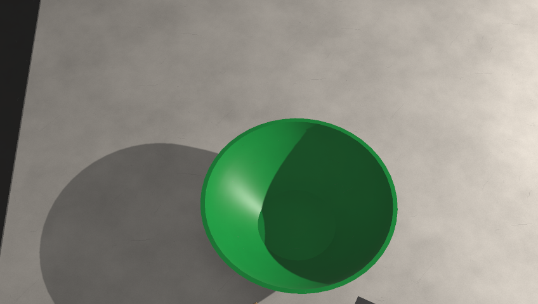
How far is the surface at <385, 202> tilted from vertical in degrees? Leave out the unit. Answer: 34
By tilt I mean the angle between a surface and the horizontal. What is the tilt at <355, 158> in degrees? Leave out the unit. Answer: 52
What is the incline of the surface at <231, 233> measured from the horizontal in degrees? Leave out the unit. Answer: 45
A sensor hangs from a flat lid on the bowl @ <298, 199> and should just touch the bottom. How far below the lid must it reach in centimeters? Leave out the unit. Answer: 4.9
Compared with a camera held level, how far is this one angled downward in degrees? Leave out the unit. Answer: 59
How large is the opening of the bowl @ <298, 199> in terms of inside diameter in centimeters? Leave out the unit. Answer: 16.1
